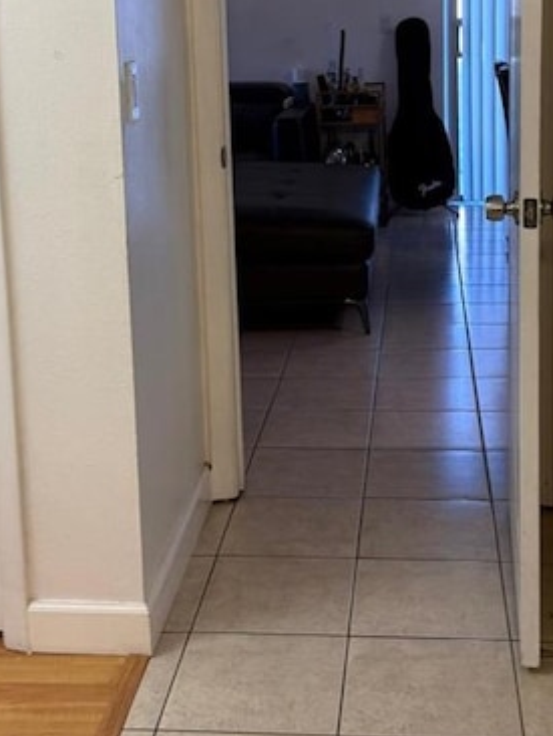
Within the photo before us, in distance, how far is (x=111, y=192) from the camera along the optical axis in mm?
2324

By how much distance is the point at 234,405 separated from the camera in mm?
3239

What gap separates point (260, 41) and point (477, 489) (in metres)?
4.52

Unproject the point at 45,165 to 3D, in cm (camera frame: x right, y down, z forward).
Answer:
(-46, -40, 232)

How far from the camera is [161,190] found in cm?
269

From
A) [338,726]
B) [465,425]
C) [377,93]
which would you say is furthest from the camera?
[377,93]

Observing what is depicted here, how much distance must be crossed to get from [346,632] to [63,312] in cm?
93

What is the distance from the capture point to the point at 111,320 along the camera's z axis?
2.40 m

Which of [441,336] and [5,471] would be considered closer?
[5,471]

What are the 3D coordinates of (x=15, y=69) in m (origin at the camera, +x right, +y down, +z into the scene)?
(-0.51, -0.59, 2.27)

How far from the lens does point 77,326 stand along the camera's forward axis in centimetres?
241

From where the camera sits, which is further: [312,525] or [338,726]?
[312,525]

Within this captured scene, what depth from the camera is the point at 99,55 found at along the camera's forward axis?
225cm

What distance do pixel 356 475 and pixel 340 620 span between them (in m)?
0.77

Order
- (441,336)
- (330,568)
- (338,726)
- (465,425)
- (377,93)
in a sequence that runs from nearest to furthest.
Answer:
(338,726) → (330,568) → (465,425) → (441,336) → (377,93)

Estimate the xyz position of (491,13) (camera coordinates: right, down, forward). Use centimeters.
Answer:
(128, -211, 674)

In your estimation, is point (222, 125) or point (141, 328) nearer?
point (141, 328)

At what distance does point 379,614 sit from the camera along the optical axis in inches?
106

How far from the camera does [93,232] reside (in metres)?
2.35

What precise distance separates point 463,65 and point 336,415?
372 cm

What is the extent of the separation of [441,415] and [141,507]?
153cm

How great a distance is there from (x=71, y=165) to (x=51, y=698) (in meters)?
1.06

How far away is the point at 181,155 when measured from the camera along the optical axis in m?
2.89
